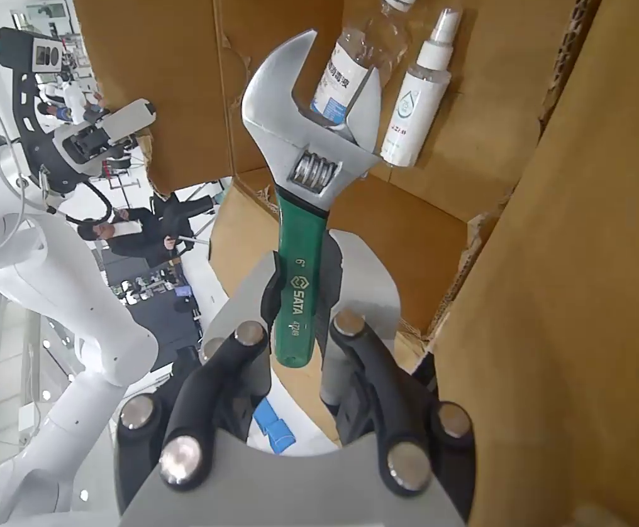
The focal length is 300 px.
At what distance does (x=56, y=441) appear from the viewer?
42.4 cm

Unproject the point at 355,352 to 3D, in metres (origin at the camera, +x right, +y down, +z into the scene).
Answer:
(0.009, 0.024, 0.081)

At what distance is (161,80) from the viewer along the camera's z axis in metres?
0.265

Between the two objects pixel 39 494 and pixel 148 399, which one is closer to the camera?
pixel 148 399

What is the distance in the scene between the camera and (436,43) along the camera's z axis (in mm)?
245

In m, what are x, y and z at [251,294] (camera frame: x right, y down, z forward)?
(-0.024, 0.011, 0.103)

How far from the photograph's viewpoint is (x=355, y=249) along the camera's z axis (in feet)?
0.365

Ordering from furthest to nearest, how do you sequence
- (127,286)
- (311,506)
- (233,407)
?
(127,286), (233,407), (311,506)

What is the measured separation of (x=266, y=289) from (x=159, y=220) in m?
2.560

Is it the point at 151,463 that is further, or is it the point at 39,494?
the point at 39,494

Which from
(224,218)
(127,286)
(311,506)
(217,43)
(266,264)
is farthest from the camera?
(127,286)

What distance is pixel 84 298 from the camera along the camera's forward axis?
411 mm

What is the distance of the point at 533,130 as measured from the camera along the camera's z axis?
23.7 centimetres

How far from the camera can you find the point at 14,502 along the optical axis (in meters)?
0.360

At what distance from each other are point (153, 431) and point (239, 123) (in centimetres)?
34.2

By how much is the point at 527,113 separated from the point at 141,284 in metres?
5.697

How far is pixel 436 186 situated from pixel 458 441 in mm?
300

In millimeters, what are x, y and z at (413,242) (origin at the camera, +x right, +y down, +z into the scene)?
(86, -19, 284)

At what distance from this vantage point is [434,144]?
308mm

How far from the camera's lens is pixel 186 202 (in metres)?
2.322

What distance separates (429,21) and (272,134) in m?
0.271

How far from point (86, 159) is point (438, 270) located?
341 mm

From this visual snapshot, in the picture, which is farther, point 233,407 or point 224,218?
point 224,218
